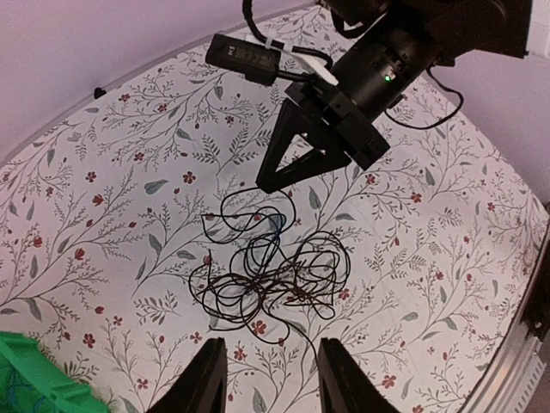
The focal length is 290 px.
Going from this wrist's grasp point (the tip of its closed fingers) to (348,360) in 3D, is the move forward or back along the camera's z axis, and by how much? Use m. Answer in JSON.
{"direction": "back", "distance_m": 0.019}

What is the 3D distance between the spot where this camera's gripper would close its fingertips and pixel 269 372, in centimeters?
22.5

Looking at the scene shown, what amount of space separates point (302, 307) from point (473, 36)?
0.299 meters

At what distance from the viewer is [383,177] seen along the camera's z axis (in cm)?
39.5

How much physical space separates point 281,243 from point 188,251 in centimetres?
10.8

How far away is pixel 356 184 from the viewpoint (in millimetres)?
385

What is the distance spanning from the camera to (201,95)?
0.423m

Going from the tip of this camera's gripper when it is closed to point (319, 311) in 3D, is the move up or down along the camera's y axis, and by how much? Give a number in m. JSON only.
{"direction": "down", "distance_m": 0.071}

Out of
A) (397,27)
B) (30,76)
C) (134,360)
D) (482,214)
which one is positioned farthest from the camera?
(482,214)

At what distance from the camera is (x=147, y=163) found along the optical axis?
365mm

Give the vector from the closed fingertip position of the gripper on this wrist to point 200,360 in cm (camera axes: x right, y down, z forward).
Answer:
(-2.2, -0.5, -1.7)

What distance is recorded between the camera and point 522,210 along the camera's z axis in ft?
1.341

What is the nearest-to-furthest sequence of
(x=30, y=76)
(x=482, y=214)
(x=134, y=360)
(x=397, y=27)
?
1. (x=397, y=27)
2. (x=134, y=360)
3. (x=30, y=76)
4. (x=482, y=214)

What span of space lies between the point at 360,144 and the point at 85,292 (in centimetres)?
33.1

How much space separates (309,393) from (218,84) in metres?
0.446

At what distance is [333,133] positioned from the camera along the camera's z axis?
0.717 feet

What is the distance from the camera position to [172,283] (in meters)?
0.307

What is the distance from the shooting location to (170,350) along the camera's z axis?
276 mm

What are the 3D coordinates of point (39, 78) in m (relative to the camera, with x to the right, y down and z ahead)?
(-0.359, -0.190, 0.324)

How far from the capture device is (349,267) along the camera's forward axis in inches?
13.25

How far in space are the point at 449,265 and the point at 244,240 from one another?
0.282 meters

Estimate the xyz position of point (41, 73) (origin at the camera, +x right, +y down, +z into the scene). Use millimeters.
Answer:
(-354, -198, 323)

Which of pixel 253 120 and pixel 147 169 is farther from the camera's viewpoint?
pixel 253 120

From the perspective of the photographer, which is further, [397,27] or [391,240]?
[391,240]

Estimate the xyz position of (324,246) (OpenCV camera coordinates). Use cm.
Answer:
(6.2, 5.3, 34.4)

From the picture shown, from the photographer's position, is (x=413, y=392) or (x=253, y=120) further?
(x=253, y=120)

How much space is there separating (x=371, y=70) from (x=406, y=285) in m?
0.263
